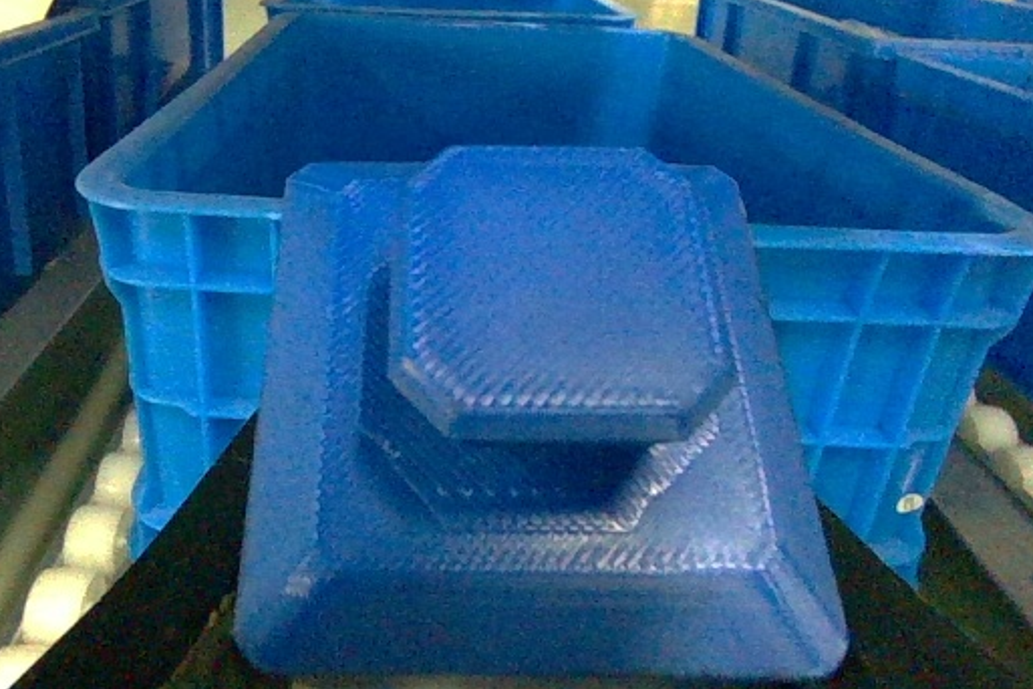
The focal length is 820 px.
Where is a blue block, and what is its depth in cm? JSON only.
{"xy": [454, 530], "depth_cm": 6.0}
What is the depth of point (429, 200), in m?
0.067
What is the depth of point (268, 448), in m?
0.063
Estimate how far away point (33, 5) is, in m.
0.541
